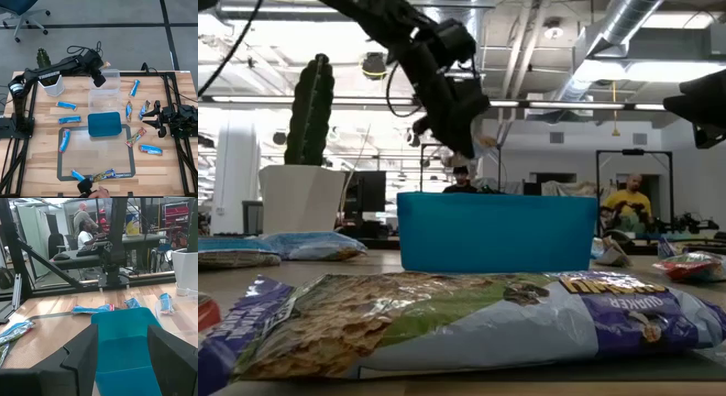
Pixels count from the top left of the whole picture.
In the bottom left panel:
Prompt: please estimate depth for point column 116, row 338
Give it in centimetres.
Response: 42.5

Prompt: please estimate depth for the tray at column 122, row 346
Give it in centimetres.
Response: 39.8

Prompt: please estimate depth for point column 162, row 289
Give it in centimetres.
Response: 67.5

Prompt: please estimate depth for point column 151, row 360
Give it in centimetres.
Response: 9.7

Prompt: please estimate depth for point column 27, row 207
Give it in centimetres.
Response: 339.1

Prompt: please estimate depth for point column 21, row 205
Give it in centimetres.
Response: 330.8

